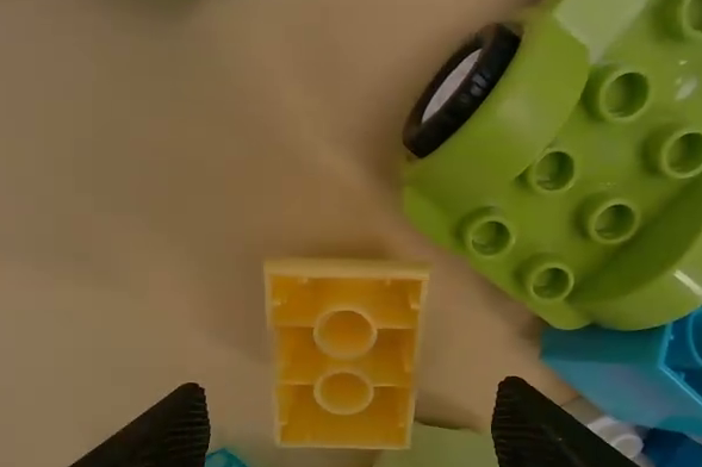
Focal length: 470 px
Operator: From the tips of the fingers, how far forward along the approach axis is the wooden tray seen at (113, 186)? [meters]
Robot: 0.033 m forward.
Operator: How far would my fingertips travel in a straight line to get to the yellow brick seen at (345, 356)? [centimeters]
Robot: The gap is 1.1 cm.
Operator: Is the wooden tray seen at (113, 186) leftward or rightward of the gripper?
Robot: Should be left.
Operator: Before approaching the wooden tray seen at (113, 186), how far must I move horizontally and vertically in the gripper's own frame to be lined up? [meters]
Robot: Shift 0.056 m left and 0.036 m up.
